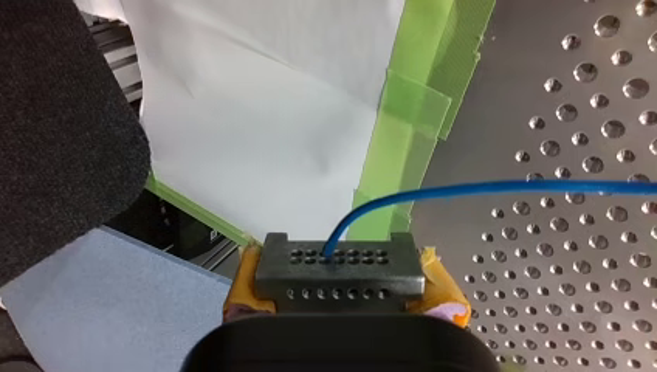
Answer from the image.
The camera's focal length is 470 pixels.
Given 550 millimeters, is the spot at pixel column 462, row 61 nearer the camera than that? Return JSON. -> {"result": true}
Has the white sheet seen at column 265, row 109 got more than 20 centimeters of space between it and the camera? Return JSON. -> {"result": true}
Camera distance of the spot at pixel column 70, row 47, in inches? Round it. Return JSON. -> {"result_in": 16}
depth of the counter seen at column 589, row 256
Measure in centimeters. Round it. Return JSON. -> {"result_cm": 25}
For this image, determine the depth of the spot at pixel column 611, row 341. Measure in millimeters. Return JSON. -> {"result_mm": 268}
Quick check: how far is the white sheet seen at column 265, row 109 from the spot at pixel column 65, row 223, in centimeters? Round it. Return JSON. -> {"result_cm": 24}
